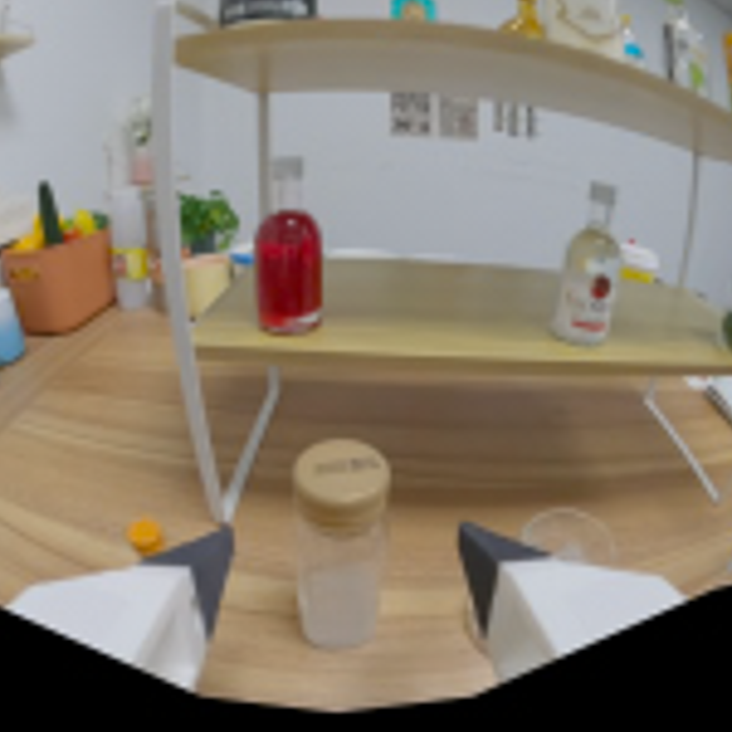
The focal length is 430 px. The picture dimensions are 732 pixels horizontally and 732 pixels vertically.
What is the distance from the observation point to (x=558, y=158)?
1763 millimetres

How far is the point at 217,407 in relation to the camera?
44.6 cm

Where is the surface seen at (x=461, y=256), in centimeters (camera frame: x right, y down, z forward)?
(47.8, -53.6, 203.2)

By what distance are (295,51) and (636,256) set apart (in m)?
0.691

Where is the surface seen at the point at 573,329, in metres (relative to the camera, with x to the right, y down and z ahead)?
(0.127, -0.020, 0.238)

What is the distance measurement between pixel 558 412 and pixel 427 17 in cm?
42.4

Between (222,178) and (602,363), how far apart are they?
6.797ft

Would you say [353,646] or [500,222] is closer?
[353,646]

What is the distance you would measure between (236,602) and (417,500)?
0.168 meters

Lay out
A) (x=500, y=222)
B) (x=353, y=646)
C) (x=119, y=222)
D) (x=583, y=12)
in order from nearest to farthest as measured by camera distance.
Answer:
(x=583, y=12) → (x=353, y=646) → (x=119, y=222) → (x=500, y=222)

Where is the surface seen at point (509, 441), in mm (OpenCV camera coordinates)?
(147, 79, 416)

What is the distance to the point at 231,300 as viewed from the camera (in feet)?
0.955

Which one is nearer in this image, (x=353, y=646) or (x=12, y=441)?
(x=353, y=646)

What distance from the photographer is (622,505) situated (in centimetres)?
32.5

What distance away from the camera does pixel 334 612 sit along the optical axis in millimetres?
189

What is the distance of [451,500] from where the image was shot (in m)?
0.345

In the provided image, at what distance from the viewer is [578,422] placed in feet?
1.451

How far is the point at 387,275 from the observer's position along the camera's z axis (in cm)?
35.6

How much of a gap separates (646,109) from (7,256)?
32.77 inches

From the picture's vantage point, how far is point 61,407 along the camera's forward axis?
410 mm

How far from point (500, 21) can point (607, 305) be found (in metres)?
2.063

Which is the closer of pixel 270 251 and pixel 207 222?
pixel 270 251

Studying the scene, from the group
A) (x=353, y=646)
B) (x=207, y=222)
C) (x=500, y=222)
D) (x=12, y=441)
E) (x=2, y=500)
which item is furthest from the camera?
(x=500, y=222)
